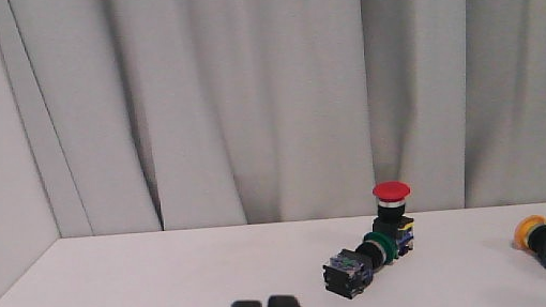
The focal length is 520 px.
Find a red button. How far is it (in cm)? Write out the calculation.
Location: (392, 190)
Edges: (373, 191), (410, 191)
Apparent size = 410 - 373 = 37 px
Physical size ~ 3.9 cm
Depth = focal length * physical size / apparent size = 520 * 3.9 / 37 = 54.8 cm
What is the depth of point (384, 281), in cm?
53.4
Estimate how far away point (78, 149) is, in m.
0.663
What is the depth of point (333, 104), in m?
0.614
